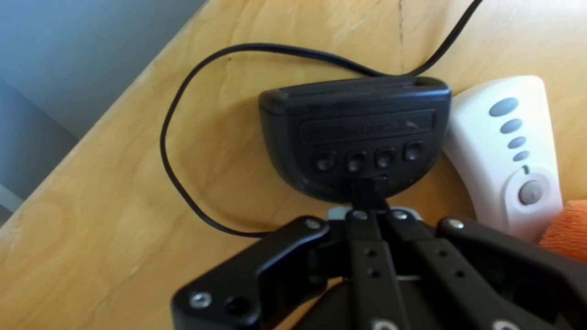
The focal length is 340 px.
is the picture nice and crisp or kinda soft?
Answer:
it's a bit soft and grainy, though the lighting is bright enough to make things out.
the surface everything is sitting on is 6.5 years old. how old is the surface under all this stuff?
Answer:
6.5 years old
Measure the straight-line distance from the point near column 362, row 115 to the spot at column 2, row 119. I need it in millimeters. Reply in plain English.
Answer:
The direct distance between the point near column 362, row 115 and the spot at column 2, row 119 works out to 344mm.
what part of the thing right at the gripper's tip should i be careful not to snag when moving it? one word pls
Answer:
cord
Which is the closer of the two, the point near column 362, row 115 or the spot at column 184, row 206? Reply in plain English.
Answer:
Between the point near column 362, row 115 and the spot at column 184, row 206, the one more in the foreground is the point near column 362, row 115.
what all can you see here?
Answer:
there's a black device with four round buttons and a thin cord, a white remote, something orange and textured at the right edge, and a black gripper over a wooden table.
